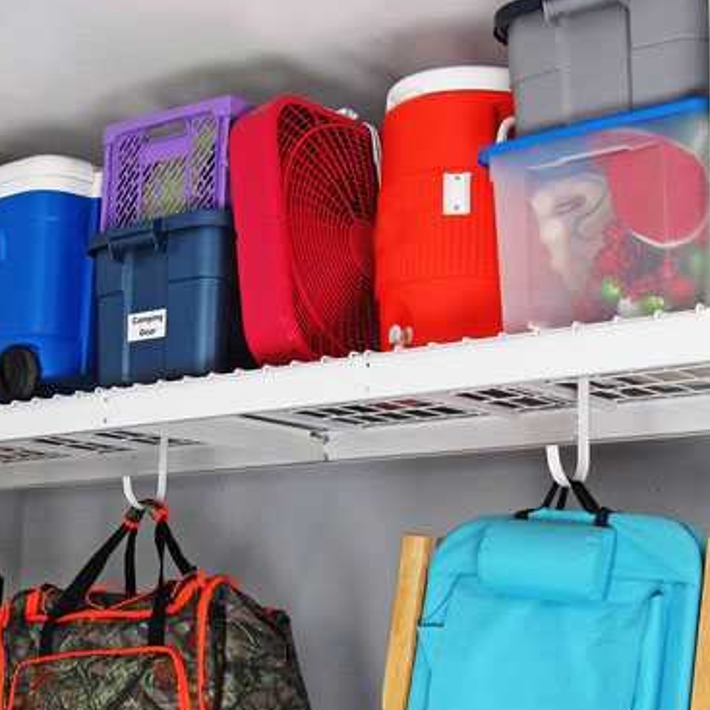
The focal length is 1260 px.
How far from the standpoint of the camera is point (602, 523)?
5.73 feet

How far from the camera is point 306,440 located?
8.03 feet

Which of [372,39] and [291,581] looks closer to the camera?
[372,39]

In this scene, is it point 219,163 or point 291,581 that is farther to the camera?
point 291,581

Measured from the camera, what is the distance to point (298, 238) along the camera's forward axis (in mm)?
2015

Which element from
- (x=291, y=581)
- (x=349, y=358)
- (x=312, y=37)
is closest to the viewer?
(x=349, y=358)

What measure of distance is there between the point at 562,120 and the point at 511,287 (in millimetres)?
226

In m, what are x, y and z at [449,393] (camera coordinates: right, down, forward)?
(0.13, 0.05, 1.78)

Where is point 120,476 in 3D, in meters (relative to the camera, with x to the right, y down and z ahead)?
(-0.51, 0.27, 2.75)

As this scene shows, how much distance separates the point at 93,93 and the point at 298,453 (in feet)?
2.60

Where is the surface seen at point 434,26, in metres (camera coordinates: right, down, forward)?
(0.13, -0.55, 2.13)

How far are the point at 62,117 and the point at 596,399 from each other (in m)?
1.23

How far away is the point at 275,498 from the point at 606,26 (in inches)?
54.8

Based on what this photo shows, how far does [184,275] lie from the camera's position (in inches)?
82.2

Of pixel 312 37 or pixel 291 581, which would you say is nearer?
pixel 312 37

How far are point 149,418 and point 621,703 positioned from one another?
0.86 metres

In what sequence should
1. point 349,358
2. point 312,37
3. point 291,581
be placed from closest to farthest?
point 349,358, point 312,37, point 291,581

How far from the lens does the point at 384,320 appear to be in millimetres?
1914

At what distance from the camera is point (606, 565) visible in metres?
1.71

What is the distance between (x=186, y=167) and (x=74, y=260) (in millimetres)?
318

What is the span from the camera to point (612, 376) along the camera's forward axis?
1.67m

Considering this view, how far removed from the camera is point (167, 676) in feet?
6.91

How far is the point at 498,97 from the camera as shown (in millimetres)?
1903
